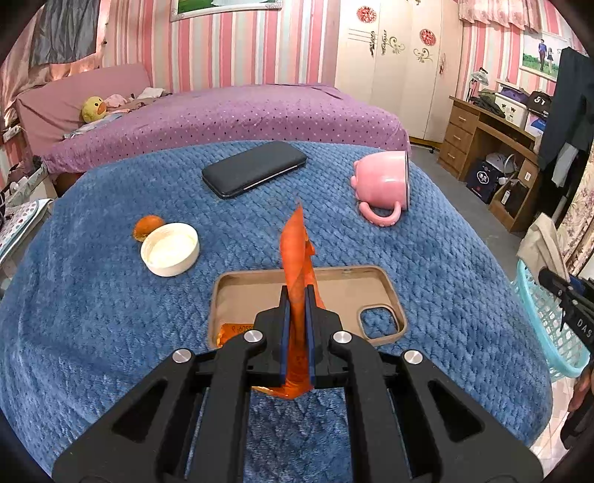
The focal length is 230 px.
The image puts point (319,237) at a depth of 239mm.
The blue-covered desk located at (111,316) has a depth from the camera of 146mm.
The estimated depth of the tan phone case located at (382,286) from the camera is 191mm.
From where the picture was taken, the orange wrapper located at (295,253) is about 115mm away.
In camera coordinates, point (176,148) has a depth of 385mm.
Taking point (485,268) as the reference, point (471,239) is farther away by 35mm.
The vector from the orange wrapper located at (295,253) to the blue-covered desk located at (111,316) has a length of 179mm.
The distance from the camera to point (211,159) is 350mm.
